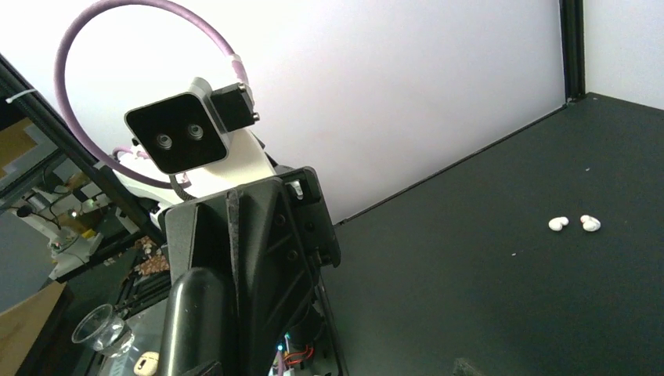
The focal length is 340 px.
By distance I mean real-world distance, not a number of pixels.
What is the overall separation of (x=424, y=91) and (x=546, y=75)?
0.30 m

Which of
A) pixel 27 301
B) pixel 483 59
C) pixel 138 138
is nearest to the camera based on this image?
pixel 138 138

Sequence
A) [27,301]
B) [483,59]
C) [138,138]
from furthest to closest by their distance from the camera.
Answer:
[27,301], [483,59], [138,138]

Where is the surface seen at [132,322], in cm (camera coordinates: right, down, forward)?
(-47.5, 32.4, 81.6)

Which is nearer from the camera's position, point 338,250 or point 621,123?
point 338,250

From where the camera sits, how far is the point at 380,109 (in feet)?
2.36

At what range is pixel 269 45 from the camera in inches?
24.22

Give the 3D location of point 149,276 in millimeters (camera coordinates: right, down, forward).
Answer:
(-509, 247, 957)

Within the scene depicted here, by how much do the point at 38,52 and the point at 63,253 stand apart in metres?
0.87

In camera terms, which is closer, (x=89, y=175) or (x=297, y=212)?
(x=297, y=212)

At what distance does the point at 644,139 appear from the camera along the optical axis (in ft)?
1.94

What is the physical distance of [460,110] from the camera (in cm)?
76.0

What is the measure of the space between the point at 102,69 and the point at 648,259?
872 millimetres

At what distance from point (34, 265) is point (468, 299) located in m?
3.30

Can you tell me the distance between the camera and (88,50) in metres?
0.56

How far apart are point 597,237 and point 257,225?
539 millimetres

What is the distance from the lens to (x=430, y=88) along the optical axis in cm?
72.1

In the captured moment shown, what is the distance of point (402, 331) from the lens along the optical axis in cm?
50.6

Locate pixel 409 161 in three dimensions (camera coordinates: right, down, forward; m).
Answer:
(0.188, -0.064, 0.790)

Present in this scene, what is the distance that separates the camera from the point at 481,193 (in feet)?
2.17

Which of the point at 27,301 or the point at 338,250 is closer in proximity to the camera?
the point at 338,250

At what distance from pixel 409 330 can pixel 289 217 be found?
1.319 ft

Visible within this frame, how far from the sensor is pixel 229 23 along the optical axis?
0.58 metres
